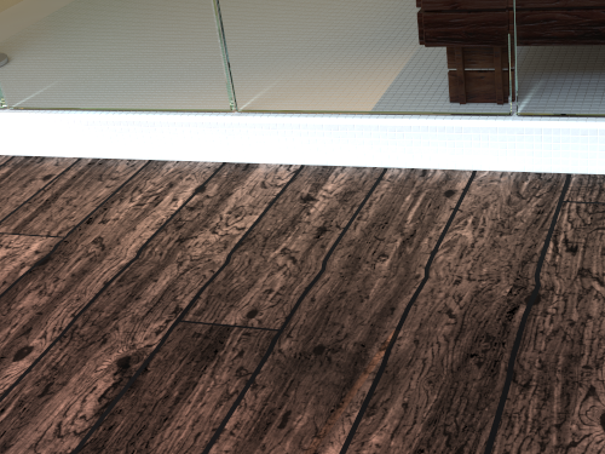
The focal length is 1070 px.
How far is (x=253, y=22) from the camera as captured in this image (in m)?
2.53

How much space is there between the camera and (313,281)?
2134mm

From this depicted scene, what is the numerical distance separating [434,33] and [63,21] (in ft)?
3.12

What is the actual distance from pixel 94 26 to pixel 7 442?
126cm

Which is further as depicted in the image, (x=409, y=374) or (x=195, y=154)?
(x=195, y=154)

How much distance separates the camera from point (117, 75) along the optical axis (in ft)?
8.97

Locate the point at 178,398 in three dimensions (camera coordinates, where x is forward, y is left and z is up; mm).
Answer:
(1825, 212, -294)

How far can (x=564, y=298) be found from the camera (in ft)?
6.50

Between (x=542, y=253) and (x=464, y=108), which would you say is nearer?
(x=542, y=253)

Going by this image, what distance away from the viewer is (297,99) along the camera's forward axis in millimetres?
2605

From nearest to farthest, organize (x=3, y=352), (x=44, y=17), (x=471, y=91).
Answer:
(x=3, y=352), (x=471, y=91), (x=44, y=17)

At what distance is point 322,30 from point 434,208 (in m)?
0.50

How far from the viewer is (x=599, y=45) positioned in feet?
7.56

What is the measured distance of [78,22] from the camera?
2688 millimetres

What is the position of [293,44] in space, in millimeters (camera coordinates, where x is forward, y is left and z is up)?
(2530, 22, 430)

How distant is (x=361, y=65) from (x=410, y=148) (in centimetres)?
23

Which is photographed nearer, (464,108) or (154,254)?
(154,254)

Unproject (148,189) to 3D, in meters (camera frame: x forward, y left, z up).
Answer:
(2.63, 0.38, 0.09)

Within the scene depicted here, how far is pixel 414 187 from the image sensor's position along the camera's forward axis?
2.48 m

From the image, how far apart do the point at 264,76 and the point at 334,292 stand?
726 mm

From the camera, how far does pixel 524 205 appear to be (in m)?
2.33

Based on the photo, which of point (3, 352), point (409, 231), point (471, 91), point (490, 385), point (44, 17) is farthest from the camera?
point (44, 17)

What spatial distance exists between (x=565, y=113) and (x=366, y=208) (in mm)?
490
